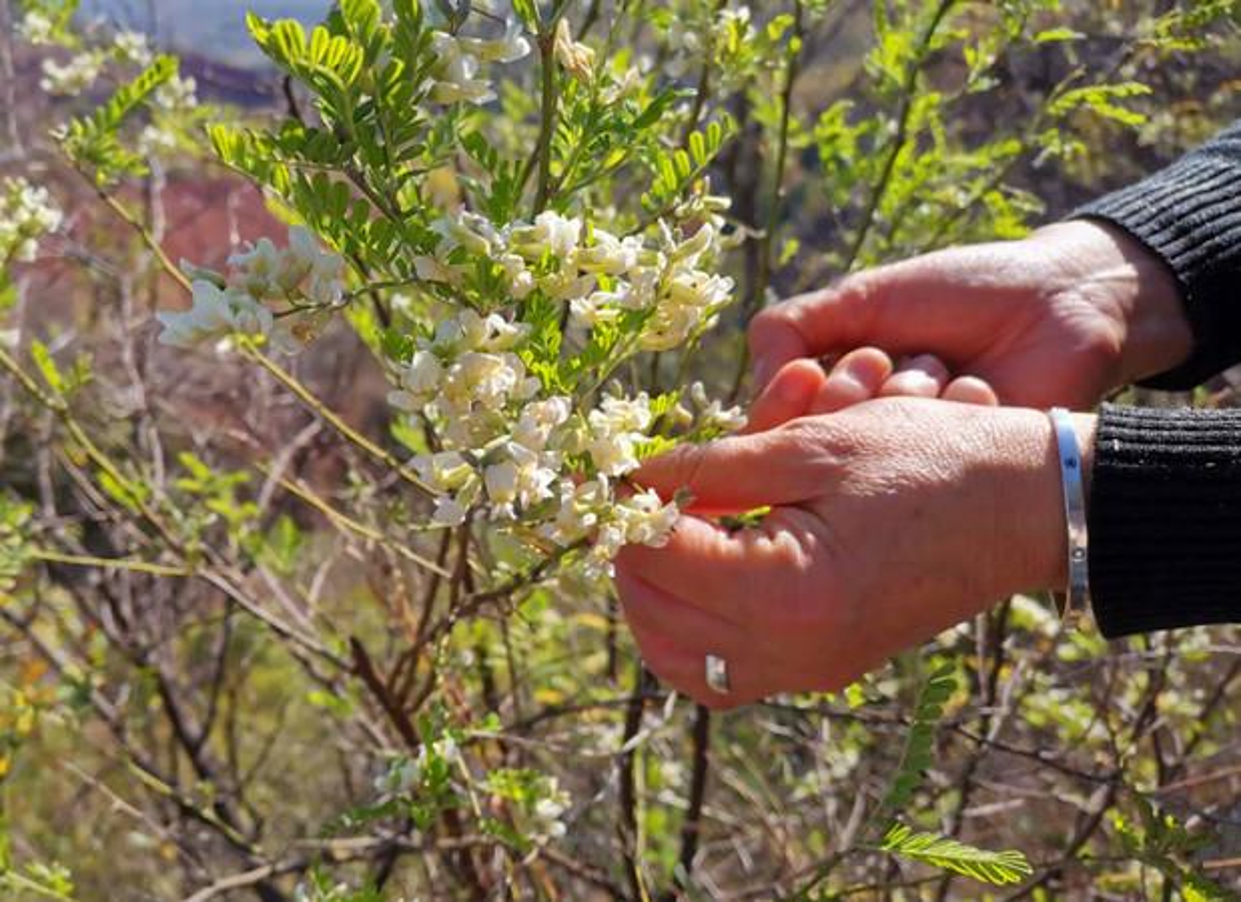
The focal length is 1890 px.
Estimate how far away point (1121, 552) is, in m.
0.548
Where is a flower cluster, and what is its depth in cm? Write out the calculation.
Position in the image: (596, 271)
Edges: (440, 243), (728, 295)
Span in pixels = √((728 − 440)² + (295 − 243)²) = 293 px
True span ≈ 7.3 cm
Distance = focal length × true span ÷ span in pixels = 1890 × 7.3 ÷ 293 = 47.1 cm
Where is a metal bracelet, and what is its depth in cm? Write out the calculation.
Position in the image: (1073, 518)
Edges: (1061, 407), (1079, 616)
Span in pixels = √((1079 − 1061)² + (616 − 407)²) = 210 px
True span ≈ 6.1 cm
Distance = focal length × true span ÷ span in pixels = 1890 × 6.1 ÷ 210 = 54.9 cm
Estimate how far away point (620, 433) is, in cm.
48.2
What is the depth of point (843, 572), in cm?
53.1
